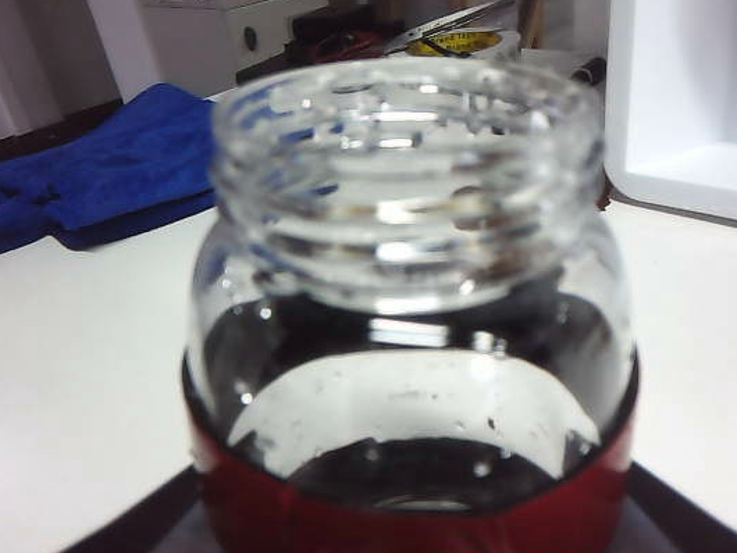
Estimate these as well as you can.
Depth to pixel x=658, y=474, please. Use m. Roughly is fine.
0.18 meters.
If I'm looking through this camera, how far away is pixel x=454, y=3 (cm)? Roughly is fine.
214 centimeters.
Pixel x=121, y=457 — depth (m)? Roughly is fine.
0.22 meters.
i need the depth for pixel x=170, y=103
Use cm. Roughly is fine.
53 centimeters.
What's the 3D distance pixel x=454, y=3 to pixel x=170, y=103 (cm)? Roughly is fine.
184 centimeters.
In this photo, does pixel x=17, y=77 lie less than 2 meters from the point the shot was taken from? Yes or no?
No.
